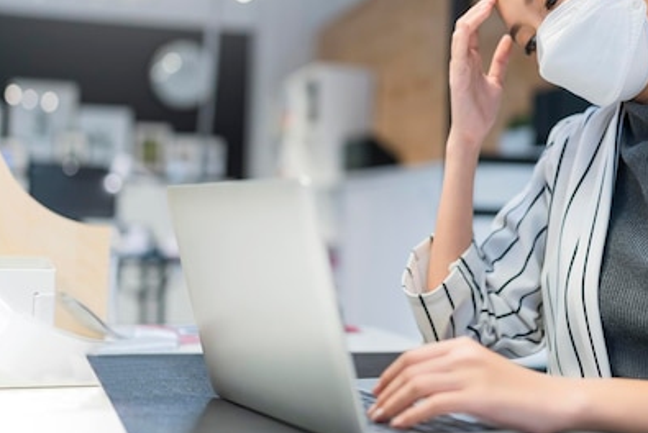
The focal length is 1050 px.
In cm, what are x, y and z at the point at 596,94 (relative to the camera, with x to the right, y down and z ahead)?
(31, -14, 119)

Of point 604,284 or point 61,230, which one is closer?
point 604,284

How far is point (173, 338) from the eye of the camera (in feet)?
4.79

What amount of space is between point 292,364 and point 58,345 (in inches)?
15.5

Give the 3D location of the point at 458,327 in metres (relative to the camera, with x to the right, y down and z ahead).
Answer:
(0.16, 0.13, 1.26)

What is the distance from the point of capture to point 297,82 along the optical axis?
8.23 m

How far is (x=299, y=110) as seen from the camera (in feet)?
27.0

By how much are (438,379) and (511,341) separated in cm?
55

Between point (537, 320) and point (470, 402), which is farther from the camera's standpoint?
point (537, 320)

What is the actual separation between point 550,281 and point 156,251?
12.0 ft

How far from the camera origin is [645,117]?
119cm

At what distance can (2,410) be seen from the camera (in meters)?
0.92

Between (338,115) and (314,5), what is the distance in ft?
6.22

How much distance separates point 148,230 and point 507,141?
1.78m

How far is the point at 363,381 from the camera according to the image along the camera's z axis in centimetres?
104

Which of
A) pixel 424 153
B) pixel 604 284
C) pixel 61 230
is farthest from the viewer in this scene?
pixel 424 153

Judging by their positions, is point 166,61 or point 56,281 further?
point 166,61

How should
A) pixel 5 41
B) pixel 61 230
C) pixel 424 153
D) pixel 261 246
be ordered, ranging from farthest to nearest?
pixel 5 41 → pixel 424 153 → pixel 61 230 → pixel 261 246

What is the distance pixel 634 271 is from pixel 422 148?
18.6 ft

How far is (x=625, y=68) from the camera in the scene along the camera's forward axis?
116 cm

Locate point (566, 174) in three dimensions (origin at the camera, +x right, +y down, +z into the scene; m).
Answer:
(0.30, -0.05, 1.29)

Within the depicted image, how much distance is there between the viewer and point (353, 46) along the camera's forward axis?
830cm

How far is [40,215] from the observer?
1403mm
